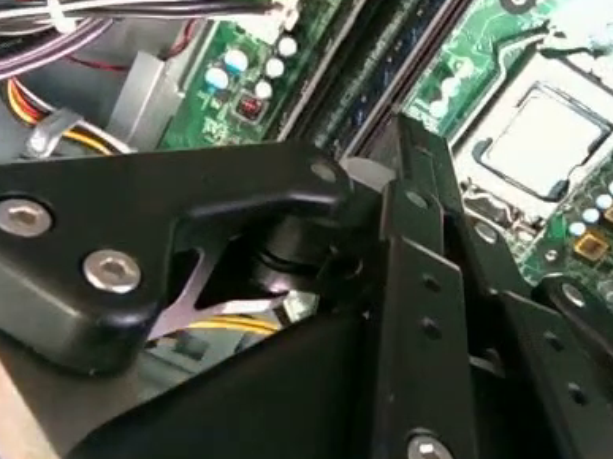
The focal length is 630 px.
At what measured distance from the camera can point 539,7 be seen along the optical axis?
0.640 feet

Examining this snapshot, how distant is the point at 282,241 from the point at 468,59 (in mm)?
127

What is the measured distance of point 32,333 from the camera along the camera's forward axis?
0.243ft

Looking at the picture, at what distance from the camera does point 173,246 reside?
87mm

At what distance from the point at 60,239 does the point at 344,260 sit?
52 millimetres

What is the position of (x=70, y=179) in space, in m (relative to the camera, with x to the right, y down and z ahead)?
(-0.032, -0.007, 0.087)

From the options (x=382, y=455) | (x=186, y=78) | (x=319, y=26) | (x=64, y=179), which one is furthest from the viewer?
(x=186, y=78)

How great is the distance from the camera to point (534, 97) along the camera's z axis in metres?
0.208

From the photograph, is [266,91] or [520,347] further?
[266,91]

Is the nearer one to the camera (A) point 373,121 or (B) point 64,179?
(B) point 64,179

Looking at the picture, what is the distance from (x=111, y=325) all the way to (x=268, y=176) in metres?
0.045

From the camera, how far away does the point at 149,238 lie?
0.276 ft

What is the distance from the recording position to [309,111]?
0.219 m

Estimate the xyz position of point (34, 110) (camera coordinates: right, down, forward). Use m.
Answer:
(-0.090, -0.040, 0.215)

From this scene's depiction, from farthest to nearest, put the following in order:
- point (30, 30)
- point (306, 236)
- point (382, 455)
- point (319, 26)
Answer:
point (319, 26), point (30, 30), point (306, 236), point (382, 455)

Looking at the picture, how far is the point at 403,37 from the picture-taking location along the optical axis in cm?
20.0

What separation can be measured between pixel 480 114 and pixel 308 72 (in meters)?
0.062

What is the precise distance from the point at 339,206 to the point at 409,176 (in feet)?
0.092

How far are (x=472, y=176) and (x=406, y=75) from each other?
0.156 feet

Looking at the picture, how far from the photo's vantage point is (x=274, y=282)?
115 millimetres

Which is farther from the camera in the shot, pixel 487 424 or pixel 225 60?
pixel 225 60

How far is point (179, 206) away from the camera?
0.092 metres

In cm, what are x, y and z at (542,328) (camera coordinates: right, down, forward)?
(3.7, 1.5, 9.6)
